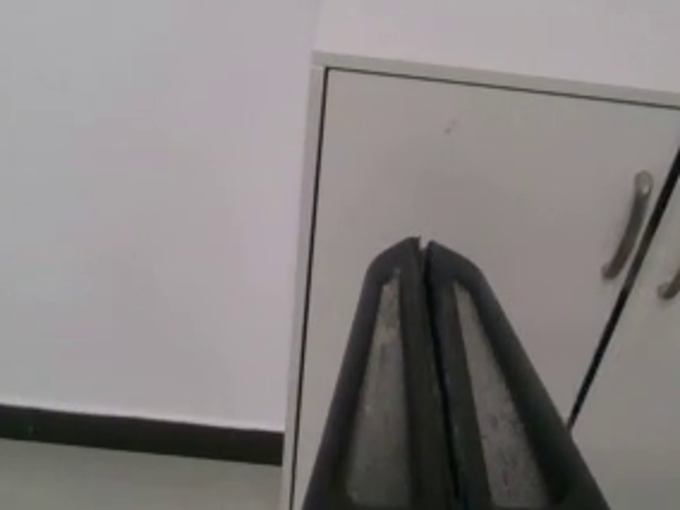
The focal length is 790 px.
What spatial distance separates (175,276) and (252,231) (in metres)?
0.128

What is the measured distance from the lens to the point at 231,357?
110.7cm

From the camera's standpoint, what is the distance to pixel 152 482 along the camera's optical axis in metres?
1.181

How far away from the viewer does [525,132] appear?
21.49 inches

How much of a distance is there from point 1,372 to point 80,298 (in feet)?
0.683

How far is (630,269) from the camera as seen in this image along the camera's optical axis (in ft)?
2.045

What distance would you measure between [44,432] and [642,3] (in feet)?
3.340

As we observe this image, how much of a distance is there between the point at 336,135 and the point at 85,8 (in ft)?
1.359

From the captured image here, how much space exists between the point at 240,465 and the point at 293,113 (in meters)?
0.610

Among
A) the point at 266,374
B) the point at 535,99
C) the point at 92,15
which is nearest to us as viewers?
the point at 535,99

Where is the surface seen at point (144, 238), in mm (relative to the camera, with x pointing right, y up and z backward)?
(-244, 20, -985)

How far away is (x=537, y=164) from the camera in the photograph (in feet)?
1.838

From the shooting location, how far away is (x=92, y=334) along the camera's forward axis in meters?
1.088

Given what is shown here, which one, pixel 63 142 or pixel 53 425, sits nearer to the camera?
pixel 63 142

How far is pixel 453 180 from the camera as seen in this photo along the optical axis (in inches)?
22.42

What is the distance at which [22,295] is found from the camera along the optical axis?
41.39 inches

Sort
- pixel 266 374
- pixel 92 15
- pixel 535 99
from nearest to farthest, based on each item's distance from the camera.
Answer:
pixel 535 99 < pixel 92 15 < pixel 266 374

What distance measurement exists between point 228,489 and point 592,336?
0.709 metres

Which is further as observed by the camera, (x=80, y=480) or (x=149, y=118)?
(x=80, y=480)

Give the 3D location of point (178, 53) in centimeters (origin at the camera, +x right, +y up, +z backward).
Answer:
(-17.1, 21.1, -84.2)

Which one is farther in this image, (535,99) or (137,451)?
(137,451)

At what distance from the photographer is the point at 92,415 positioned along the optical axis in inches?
46.41

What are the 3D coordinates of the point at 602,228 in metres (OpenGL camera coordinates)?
(0.200, 0.020, -0.596)
